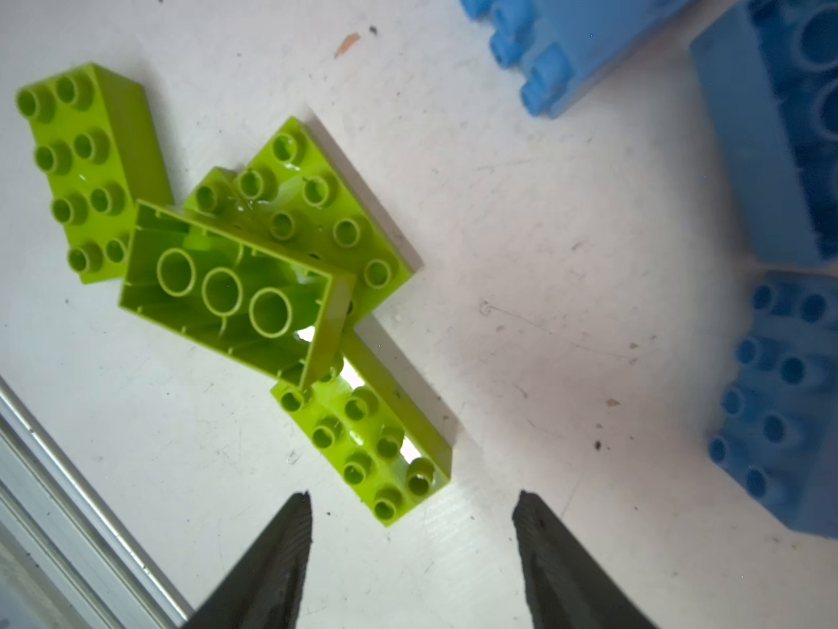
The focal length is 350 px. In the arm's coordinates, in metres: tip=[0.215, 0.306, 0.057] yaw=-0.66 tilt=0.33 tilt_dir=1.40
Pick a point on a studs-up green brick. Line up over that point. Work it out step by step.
Studs-up green brick: pixel (98, 158)
Going straight down, the gripper lands at: (417, 453)
Offset right in the picture ≈ -0.105 m
Offset up in the picture ≈ 0.093 m
Picture right, in the arm's axes = (cos(yaw), sin(yaw)) = (cos(-0.66), sin(-0.66)) = (0.790, -0.613)
Picture up, in the arm's axes = (-sin(yaw), cos(yaw)) = (0.613, 0.790)
Move = offset right × picture right + offset up × picture up = -0.105 × (0.790, -0.613) + 0.093 × (0.613, 0.790) = (-0.026, 0.138) m
Target = tip + move = (0.215, 0.306) + (-0.026, 0.138) = (0.189, 0.444) m
Distance to move = √((-0.026)² + 0.138²) = 0.140 m
Lined up before the move (within 0.02 m)? 0.140 ≥ 0.02, so no
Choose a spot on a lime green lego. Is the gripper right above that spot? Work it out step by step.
Lime green lego: pixel (224, 286)
Going straight down, the gripper lands at: (417, 453)
Offset right in the picture ≈ -0.057 m
Offset up in the picture ≈ 0.055 m
Picture right, in the arm's axes = (cos(yaw), sin(yaw)) = (cos(-0.66), sin(-0.66)) = (0.790, -0.613)
Picture up, in the arm's axes = (-sin(yaw), cos(yaw)) = (0.613, 0.790)
Move = offset right × picture right + offset up × picture up = -0.057 × (0.790, -0.613) + 0.055 × (0.613, 0.790) = (-0.011, 0.078) m
Target = tip + move = (0.215, 0.306) + (-0.011, 0.078) = (0.204, 0.384) m
Distance to move = √((-0.011)² + 0.078²) = 0.079 m
Lined up (within 0.02 m)? 0.079 ≥ 0.02, so no
